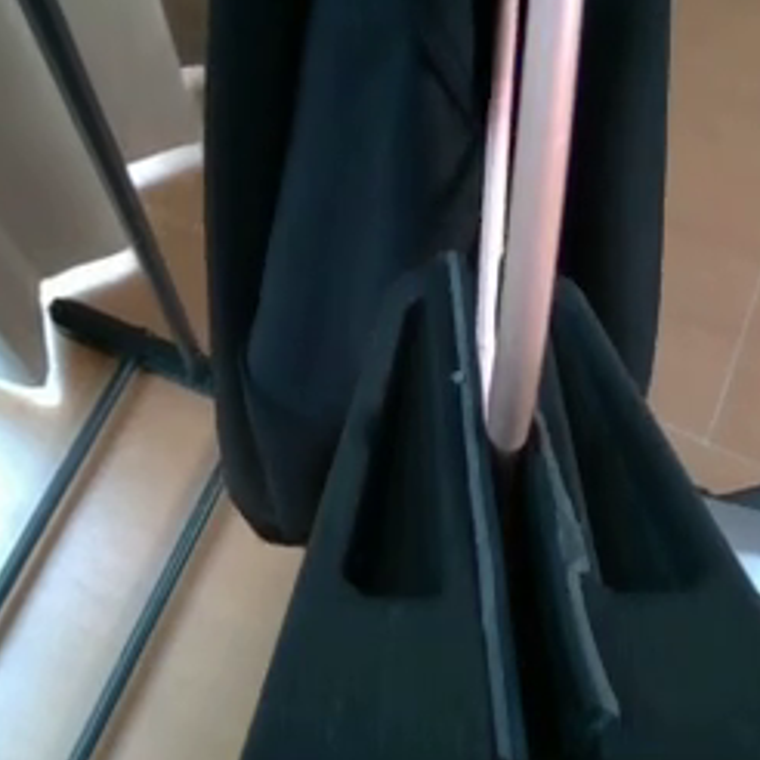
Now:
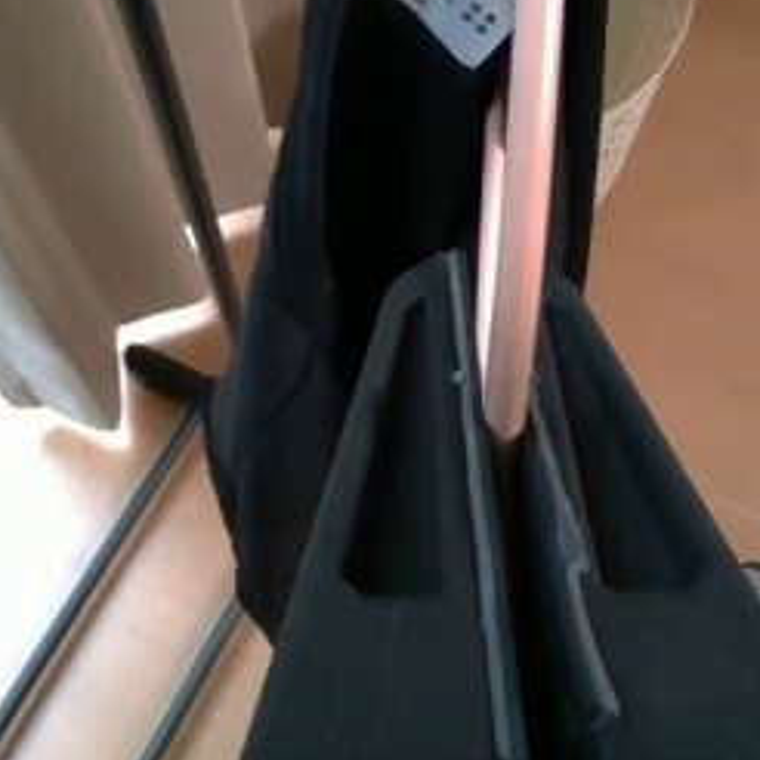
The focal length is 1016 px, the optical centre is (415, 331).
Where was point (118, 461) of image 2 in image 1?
[51, 417]
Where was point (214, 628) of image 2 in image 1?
[160, 578]
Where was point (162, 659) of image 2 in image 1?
[107, 613]
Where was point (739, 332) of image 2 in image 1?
[669, 255]
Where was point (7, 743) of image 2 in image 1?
out of view
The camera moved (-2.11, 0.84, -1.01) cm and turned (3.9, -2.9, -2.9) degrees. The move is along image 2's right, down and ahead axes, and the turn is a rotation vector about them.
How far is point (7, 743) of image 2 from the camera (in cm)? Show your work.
Match in image 1: out of view, so can't triangulate
Estimated depth ≈ 107.9 cm
